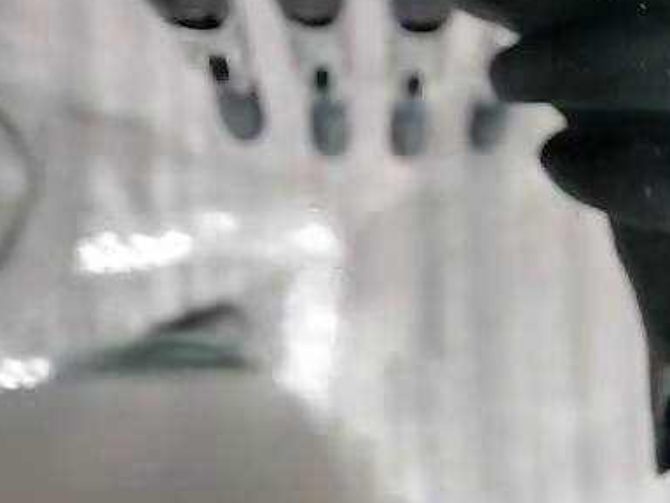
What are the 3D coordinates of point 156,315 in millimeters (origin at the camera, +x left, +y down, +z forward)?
(175, 62, 522)

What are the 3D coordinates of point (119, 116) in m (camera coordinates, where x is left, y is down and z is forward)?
(0.208, -0.131, 0.519)

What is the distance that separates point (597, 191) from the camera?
2.38 inches

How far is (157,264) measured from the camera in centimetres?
52.3

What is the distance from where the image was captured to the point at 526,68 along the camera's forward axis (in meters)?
0.059

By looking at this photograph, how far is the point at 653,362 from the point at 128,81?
53.9 cm

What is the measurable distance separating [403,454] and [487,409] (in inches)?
4.13

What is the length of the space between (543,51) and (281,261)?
493mm

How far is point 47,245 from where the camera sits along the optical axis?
507 millimetres

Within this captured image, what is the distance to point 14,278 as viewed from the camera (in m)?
0.501

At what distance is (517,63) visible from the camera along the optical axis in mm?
60

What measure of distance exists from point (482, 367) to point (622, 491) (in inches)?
8.96

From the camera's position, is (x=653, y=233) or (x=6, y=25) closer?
(x=653, y=233)

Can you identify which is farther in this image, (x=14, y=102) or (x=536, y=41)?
(x=14, y=102)

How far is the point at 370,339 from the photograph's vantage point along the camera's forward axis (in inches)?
21.90

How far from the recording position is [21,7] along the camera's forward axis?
0.505 metres

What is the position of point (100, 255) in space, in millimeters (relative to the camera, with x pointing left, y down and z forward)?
(225, 4, 514)

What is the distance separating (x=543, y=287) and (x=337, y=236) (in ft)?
0.792

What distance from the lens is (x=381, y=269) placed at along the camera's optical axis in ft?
1.835

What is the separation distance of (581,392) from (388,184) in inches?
12.77

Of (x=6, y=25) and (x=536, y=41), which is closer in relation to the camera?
(x=536, y=41)
